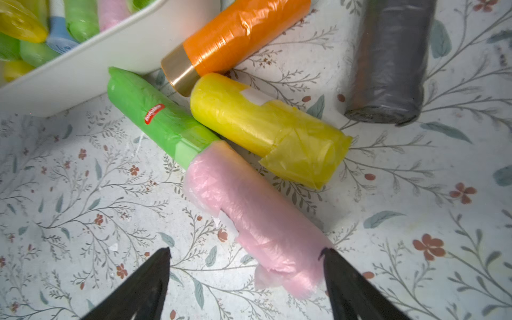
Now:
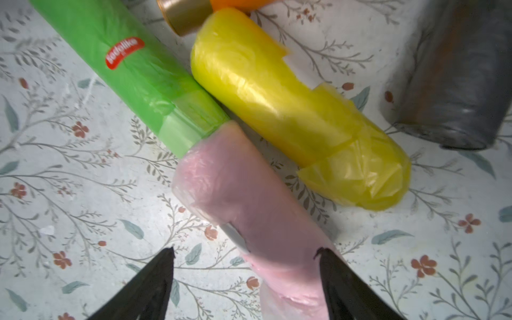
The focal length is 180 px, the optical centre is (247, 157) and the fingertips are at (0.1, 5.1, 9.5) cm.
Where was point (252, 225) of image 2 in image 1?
[237, 209]
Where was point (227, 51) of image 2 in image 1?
[206, 97]
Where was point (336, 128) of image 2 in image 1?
[280, 126]
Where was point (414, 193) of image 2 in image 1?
[391, 172]
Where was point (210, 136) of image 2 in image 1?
[203, 151]
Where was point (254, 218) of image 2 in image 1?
[238, 203]
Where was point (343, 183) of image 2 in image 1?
[295, 165]
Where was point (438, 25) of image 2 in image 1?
[358, 37]
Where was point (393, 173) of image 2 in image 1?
[328, 148]
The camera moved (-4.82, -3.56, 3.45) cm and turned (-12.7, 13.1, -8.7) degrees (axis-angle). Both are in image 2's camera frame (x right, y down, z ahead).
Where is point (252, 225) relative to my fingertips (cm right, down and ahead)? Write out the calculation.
Same point in image 1: (237, 209)
Lens distortion: small
With the camera's turn undone = (237, 209) rotated by (12.7, -13.1, 8.7) degrees = (191, 164)
Disparity in x = 191 - 252 = -61 px
Pixels from centre = 191 - 247 = -56 px
Depth = (focal length * move right - pixels from centre * move ahead) / disparity = (180 * (-4.82) - (-56) * 3.45) / (-61) = (-867.6 - (-193.2)) / (-61) = -674.4 / (-61) = 11.1 cm
Right of the camera: about 0.3 cm
Down from the camera: about 3.9 cm
Offset = (right, down, depth) - fingertips = (0.3, 3.9, 11.1) - (0.1, 5.1, 9.5) = (0.2, -1.2, 1.6) cm
Between the fingers? no
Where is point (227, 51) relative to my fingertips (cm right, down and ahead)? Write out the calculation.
Same point in image 1: (206, 97)
Lens distortion: small
With the camera's turn undone = (206, 97) rotated by (12.7, -13.1, 8.7) degrees = (167, 30)
Disparity in x = 167 - 227 = -60 px
Pixels from centre = 167 - 247 = -80 px
Depth = (focal length * move right - pixels from centre * move ahead) / disparity = (180 * (-4.82) - (-80) * 3.45) / (-60) = (-867.6 - (-276)) / (-60) = -591.6 / (-60) = 9.9 cm
Right of the camera: about -1.1 cm
Down from the camera: about -5.4 cm
Offset = (right, down, depth) - fingertips = (-1.1, -5.4, 9.9) - (0.1, 5.1, 9.5) = (-1.2, -10.5, 0.4) cm
Between the fingers? no
